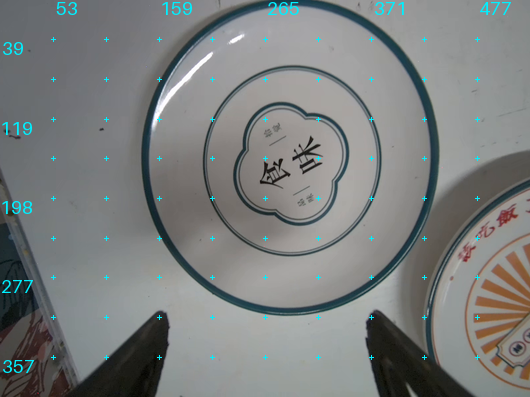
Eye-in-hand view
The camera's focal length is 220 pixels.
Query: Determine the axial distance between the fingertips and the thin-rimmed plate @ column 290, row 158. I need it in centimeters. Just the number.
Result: 8.3
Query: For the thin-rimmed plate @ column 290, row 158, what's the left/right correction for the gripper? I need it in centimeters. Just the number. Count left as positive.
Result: -1.8
